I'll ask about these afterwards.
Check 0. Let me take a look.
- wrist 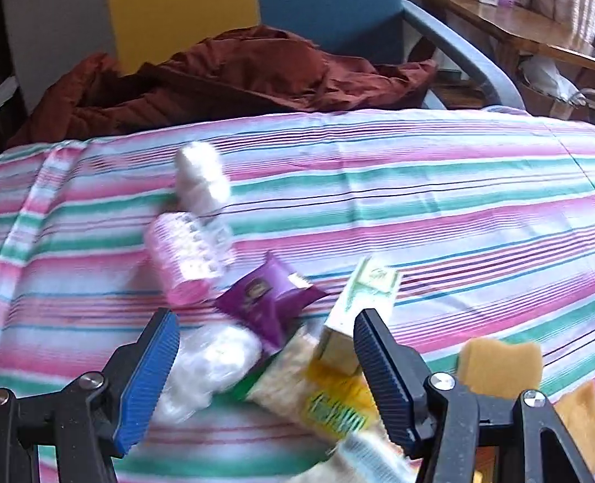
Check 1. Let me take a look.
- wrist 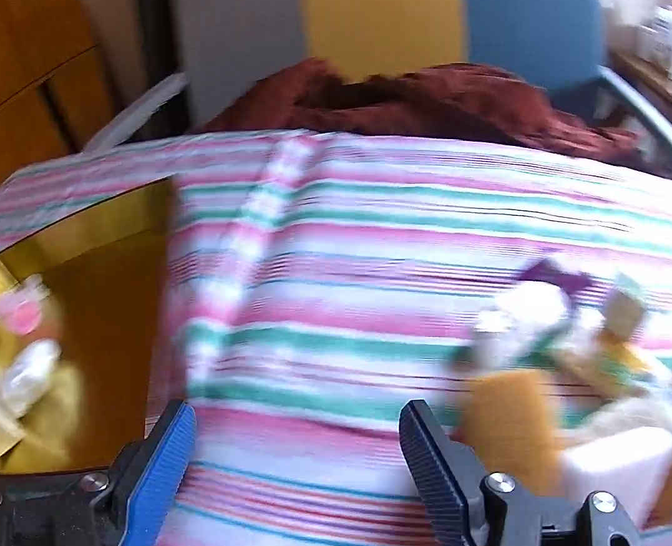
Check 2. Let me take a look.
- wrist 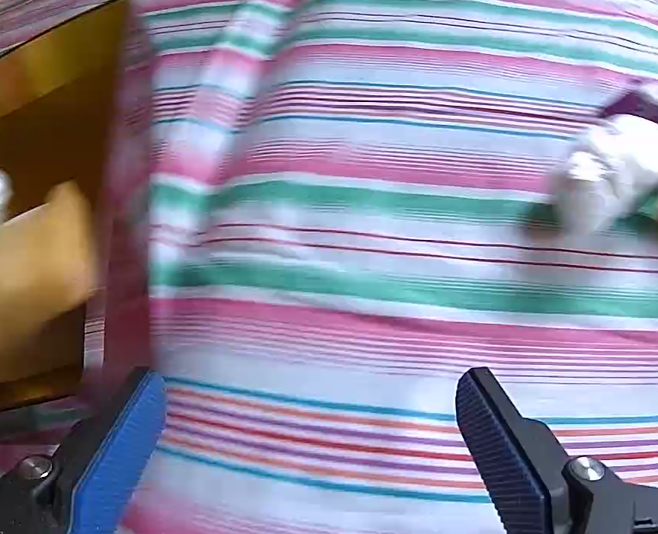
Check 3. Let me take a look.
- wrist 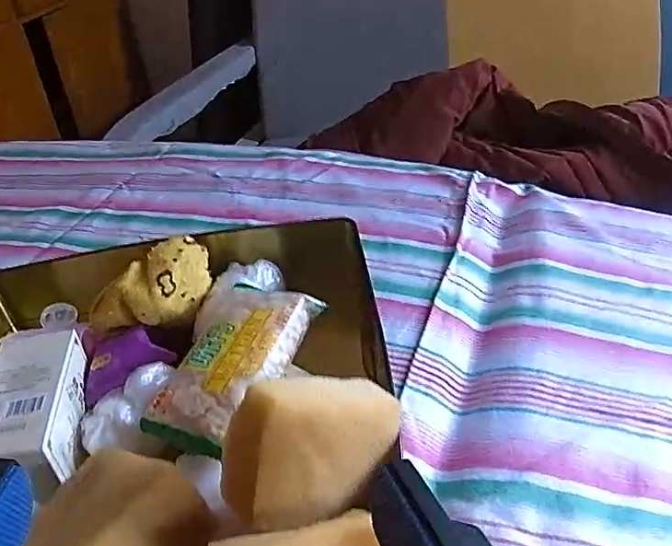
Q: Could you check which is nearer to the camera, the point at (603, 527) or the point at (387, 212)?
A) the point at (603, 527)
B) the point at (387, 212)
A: A) the point at (603, 527)
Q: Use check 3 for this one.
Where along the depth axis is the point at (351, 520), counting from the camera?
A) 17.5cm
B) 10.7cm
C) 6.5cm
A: A) 17.5cm
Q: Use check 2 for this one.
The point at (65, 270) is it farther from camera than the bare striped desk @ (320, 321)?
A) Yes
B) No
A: B) No
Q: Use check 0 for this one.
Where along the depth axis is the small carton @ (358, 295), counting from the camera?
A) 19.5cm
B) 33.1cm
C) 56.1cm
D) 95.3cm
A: A) 19.5cm
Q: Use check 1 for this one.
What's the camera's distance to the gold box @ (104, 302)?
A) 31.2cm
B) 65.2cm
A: A) 31.2cm
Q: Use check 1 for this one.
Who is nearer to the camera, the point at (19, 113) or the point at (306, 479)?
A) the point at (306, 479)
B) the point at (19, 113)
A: A) the point at (306, 479)
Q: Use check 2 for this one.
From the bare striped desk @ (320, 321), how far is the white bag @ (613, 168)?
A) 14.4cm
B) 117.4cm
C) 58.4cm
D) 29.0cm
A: A) 14.4cm
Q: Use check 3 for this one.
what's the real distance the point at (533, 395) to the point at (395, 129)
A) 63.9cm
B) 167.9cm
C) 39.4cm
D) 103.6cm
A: C) 39.4cm
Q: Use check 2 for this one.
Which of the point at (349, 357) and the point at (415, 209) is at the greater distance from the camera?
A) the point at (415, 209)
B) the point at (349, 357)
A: A) the point at (415, 209)
